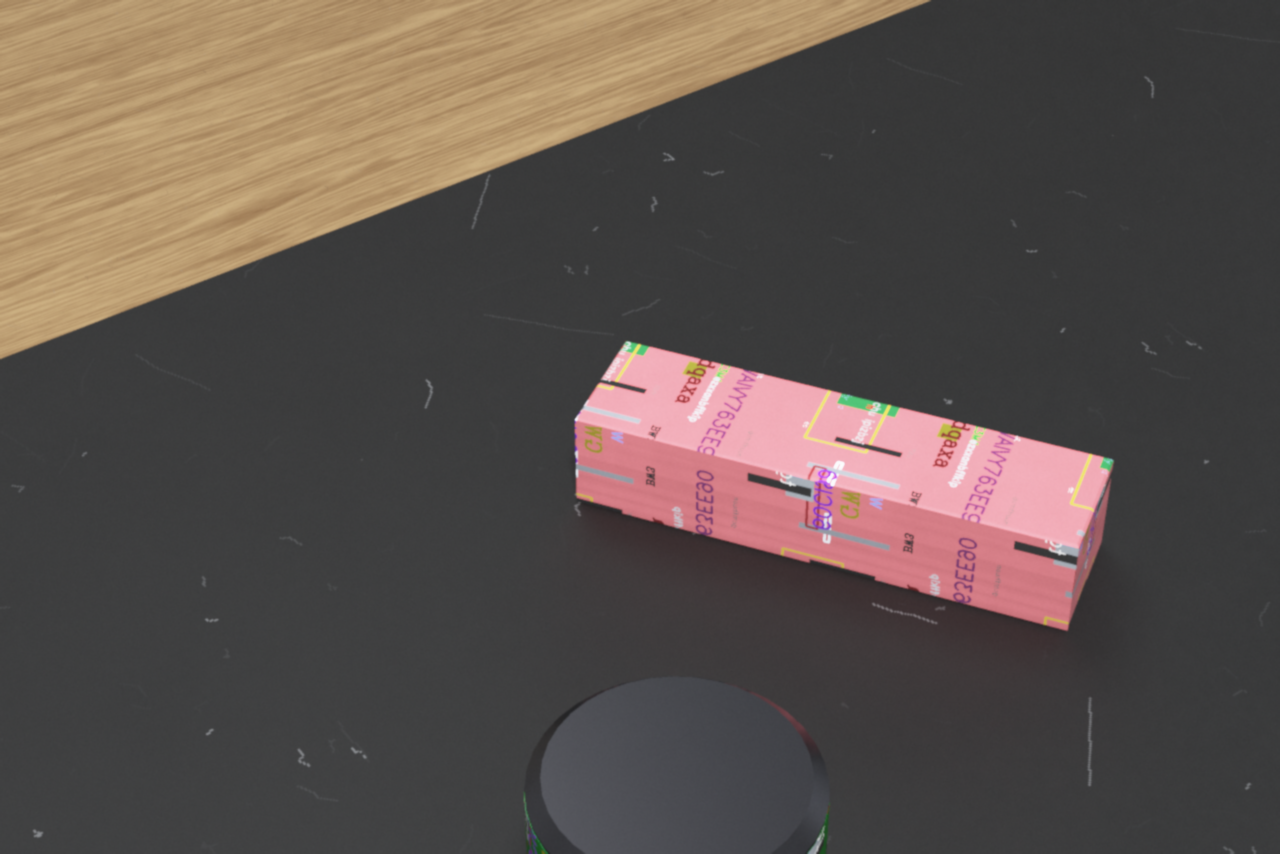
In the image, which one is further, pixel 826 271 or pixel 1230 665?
pixel 826 271

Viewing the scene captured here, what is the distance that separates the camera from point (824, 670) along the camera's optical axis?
805mm

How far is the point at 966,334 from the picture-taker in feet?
3.065

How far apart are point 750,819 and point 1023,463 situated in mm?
245

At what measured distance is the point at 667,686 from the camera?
64.7cm

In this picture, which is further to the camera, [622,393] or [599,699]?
[622,393]

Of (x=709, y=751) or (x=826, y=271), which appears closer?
(x=709, y=751)

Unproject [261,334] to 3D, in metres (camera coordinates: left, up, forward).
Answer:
(0.137, 0.033, 0.935)

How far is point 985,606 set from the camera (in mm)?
824

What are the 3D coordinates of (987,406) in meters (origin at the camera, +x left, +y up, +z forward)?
(-0.121, 0.007, 0.903)

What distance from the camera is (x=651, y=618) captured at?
0.823 meters

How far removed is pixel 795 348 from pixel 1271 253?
190mm

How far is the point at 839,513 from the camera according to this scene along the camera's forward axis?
823 mm

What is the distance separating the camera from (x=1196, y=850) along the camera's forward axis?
2.456ft

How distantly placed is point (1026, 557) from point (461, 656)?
7.04 inches

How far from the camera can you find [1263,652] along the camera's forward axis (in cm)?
81.0

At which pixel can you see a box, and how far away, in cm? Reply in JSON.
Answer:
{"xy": [844, 483], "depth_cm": 81.6}

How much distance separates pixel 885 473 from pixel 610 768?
22.2 cm
